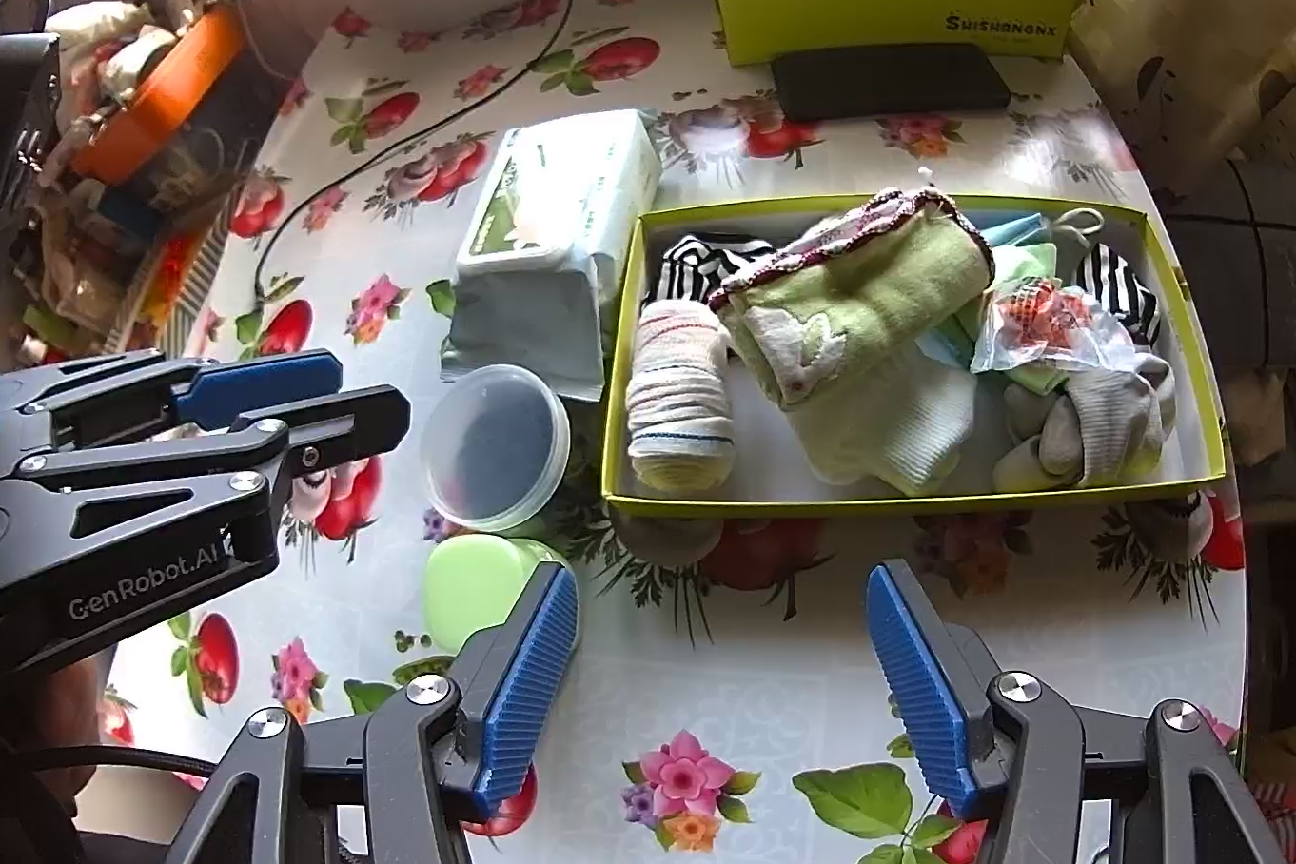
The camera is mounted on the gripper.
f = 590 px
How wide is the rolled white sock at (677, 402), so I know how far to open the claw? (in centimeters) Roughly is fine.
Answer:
~4 centimeters.
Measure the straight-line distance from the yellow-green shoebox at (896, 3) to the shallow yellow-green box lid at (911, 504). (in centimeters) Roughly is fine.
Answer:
~35 centimeters.
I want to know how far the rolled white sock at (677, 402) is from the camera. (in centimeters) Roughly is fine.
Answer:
~23 centimeters.
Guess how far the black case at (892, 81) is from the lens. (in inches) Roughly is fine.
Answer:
~13 inches.
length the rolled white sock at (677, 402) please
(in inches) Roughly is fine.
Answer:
~3 inches.
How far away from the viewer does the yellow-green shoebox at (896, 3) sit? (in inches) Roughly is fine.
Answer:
~13 inches.
